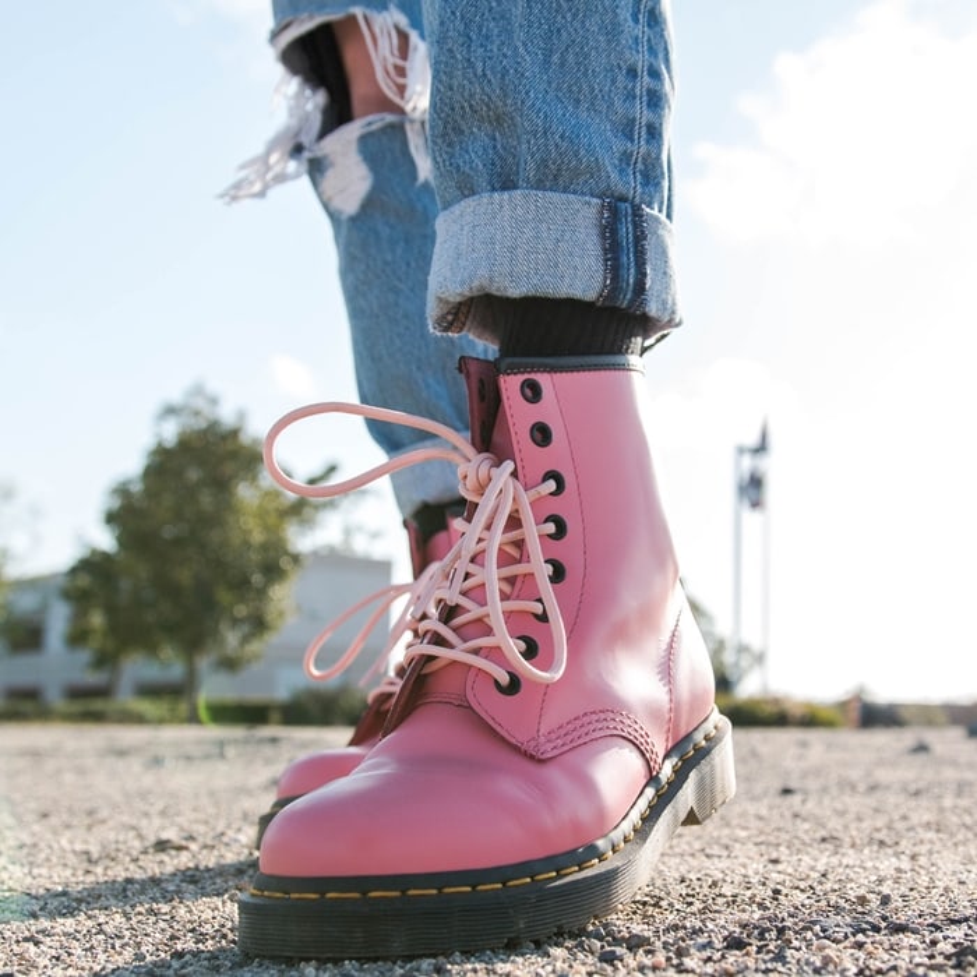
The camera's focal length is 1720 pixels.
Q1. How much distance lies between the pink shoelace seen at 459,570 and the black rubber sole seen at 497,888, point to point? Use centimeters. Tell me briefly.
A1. About 13.7 cm.

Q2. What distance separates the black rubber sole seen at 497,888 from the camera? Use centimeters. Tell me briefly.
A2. The black rubber sole seen at 497,888 sits about 61.4 cm away.

